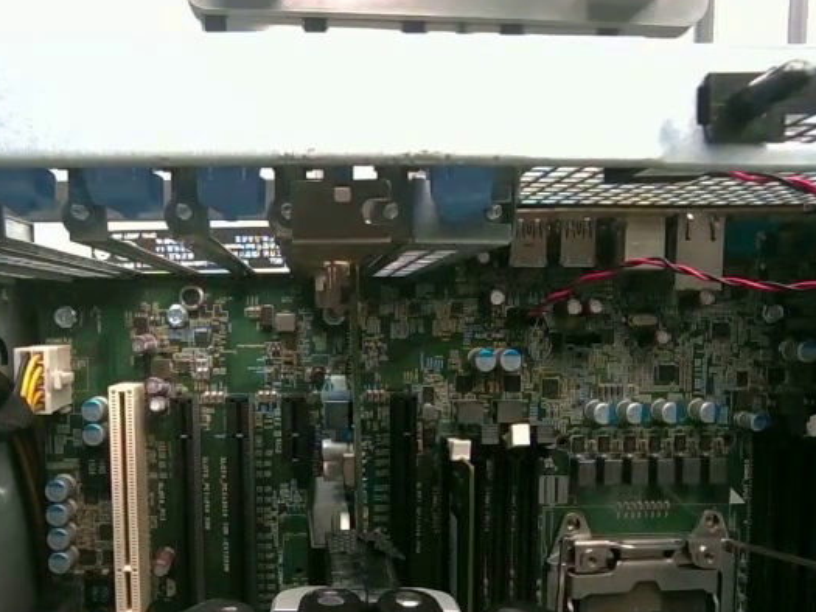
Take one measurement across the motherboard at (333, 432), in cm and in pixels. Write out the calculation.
Actual size ≈ 27.3 cm
Endpoints: (47, 418), (751, 454)
Apparent size = √((751 − 47)² + (454 − 418)²) = 705 px
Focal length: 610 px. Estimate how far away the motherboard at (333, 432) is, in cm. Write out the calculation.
Depth = focal length × actual size / apparent size = 610 × 27.3 / 705 = 23.6 cm
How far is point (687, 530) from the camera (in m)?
0.239
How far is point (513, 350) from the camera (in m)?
0.227
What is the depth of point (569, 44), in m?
0.079
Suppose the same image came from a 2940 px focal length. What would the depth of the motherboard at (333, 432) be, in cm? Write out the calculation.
Depth = focal length × actual size / apparent size = 2940 × 27.3 / 705 = 113.8 cm
